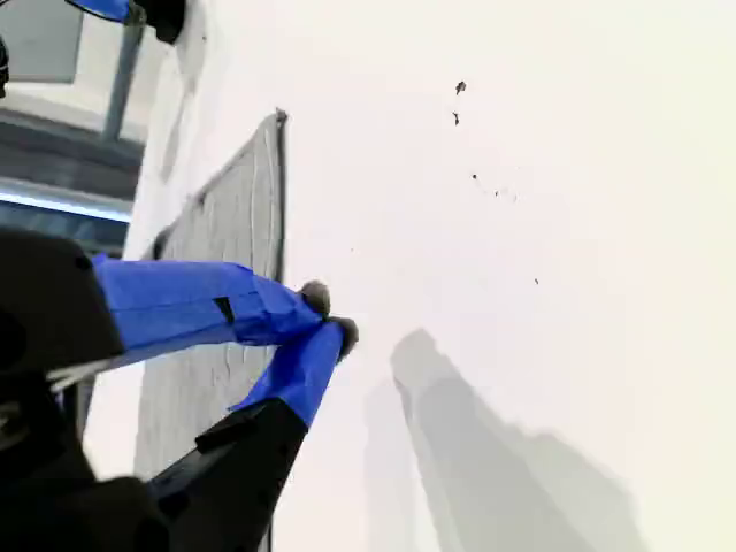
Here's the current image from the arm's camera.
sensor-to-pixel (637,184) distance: 3.9 in
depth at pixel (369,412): 6.3 in
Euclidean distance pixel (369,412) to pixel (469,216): 2.7 in
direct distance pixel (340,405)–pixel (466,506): 2.5 in
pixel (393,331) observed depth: 6.2 in
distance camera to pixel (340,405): 6.9 in
